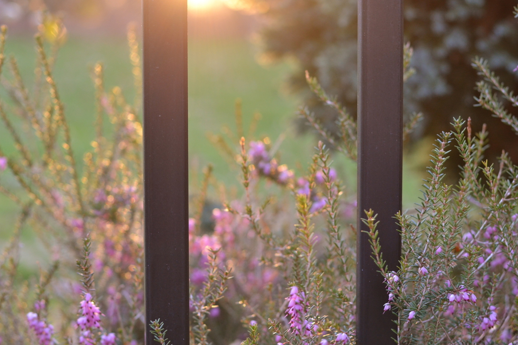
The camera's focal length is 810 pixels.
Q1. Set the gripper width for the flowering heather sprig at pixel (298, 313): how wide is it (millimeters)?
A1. 11 millimeters.

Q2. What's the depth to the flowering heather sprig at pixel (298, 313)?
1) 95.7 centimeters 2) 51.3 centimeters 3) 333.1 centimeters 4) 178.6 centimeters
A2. 2

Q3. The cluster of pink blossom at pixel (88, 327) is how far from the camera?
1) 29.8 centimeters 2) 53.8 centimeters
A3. 2

